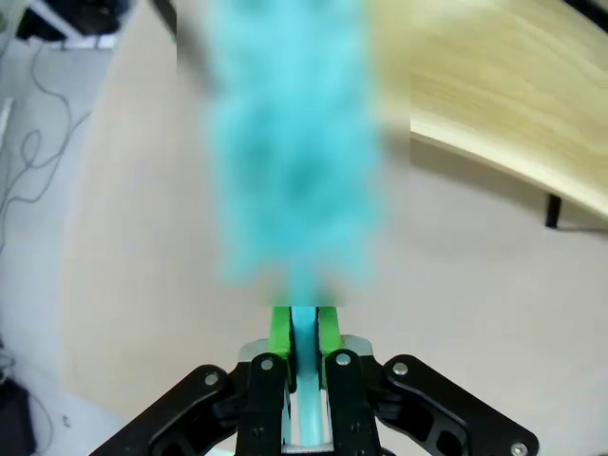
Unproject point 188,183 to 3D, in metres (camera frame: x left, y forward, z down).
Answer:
(0.130, 0.371, -0.055)

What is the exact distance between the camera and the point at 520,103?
0.216 m

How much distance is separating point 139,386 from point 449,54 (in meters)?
0.486

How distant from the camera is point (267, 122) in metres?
0.103

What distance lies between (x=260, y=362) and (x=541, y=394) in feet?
1.675

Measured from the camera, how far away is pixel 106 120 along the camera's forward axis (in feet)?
1.198

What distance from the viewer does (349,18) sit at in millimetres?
101

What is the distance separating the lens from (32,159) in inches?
46.66

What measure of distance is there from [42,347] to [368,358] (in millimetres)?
1724

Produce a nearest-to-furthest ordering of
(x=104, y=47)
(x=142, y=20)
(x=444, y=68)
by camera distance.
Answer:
(x=444, y=68), (x=142, y=20), (x=104, y=47)

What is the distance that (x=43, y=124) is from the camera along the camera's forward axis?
1.182 m

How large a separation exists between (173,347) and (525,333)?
17.99 inches

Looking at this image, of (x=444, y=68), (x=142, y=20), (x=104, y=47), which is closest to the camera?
(x=444, y=68)

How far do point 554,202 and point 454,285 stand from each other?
0.190m

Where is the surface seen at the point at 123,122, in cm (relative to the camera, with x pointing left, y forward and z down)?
(22.0, 36.6, -13.5)

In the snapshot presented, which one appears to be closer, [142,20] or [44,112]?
[142,20]

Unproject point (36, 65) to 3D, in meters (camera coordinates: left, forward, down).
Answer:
(1.312, 1.169, -0.824)

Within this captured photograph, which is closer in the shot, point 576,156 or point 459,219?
point 576,156

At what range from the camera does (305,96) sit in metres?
0.102

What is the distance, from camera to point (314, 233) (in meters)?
0.114

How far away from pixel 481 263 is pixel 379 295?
13.4cm

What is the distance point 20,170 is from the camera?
118.5 cm

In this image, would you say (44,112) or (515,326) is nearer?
(515,326)
